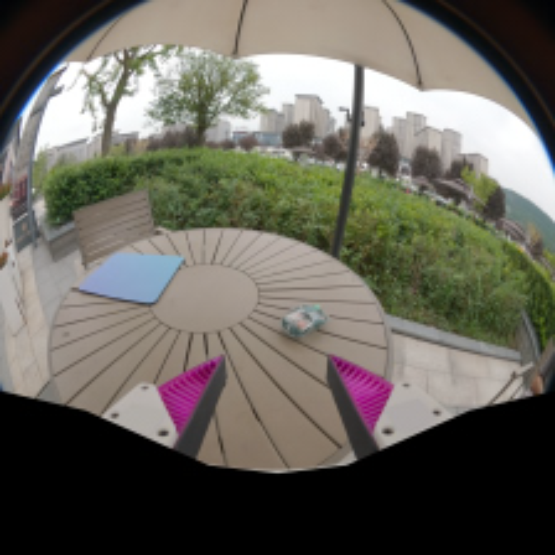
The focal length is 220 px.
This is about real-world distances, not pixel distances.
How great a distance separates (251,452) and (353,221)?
1.77 meters

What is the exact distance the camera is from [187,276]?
1.627 feet

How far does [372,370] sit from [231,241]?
55.8 centimetres

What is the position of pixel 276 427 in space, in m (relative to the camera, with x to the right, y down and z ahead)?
(-0.002, 0.193, 0.228)

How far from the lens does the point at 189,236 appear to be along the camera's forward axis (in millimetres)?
702

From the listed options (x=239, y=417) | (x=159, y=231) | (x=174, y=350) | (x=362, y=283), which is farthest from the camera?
(x=159, y=231)

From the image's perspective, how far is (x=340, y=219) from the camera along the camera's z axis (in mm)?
1010

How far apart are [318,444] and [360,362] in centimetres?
16.9

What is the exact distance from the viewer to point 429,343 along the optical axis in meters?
1.48

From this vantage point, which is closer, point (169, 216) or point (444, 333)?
point (444, 333)

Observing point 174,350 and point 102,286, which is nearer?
point 174,350

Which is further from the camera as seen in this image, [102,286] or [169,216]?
[169,216]

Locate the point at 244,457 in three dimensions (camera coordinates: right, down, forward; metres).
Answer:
(-0.040, 0.214, 0.185)

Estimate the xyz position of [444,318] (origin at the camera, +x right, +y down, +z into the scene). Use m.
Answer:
(1.565, 0.391, 1.549)

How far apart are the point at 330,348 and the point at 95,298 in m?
0.53

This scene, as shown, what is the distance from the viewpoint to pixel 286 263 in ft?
1.96

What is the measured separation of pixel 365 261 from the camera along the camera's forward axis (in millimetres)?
1753

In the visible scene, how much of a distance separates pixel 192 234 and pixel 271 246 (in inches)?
11.55

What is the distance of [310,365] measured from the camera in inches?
12.82

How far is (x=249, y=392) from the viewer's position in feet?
0.89

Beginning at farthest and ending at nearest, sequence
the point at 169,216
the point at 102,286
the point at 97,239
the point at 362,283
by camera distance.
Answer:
the point at 169,216 → the point at 97,239 → the point at 362,283 → the point at 102,286

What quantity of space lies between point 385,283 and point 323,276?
1.44m

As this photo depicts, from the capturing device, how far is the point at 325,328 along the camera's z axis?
1.316 ft
